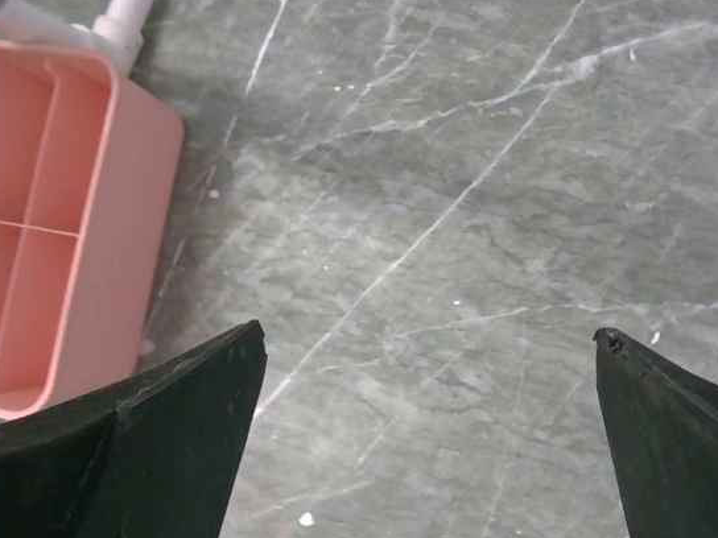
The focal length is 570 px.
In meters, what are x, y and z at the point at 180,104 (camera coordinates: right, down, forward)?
(-0.137, -0.128, 0.470)

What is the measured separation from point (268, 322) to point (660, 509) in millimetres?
352

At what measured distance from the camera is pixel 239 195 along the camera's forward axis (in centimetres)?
44.5

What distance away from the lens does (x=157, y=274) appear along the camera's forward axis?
46.2 centimetres

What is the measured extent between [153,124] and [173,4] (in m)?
0.124

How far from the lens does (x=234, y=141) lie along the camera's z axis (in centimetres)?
45.1

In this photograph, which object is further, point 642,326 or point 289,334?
point 289,334

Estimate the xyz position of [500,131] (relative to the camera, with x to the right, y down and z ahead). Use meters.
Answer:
(0.097, -0.094, 0.382)

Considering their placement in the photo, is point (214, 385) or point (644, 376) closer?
point (644, 376)

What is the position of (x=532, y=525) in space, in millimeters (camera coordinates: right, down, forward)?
(111, 164, 353)

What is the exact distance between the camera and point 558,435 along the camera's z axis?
1.155 ft

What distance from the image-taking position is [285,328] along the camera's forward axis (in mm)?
423

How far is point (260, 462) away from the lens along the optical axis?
420 mm

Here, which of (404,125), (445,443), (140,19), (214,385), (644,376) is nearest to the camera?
(644,376)

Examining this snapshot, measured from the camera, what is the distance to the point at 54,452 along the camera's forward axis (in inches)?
3.06

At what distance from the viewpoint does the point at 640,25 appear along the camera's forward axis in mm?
355

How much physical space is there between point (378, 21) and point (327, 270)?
7.32 inches

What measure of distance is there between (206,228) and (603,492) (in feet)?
1.098

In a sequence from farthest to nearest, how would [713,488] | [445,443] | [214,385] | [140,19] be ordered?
[140,19]
[445,443]
[214,385]
[713,488]

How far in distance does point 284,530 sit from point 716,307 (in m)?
0.325

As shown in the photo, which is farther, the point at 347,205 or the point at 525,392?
the point at 347,205

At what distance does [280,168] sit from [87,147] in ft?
0.442

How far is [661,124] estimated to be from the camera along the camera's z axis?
1.135 ft
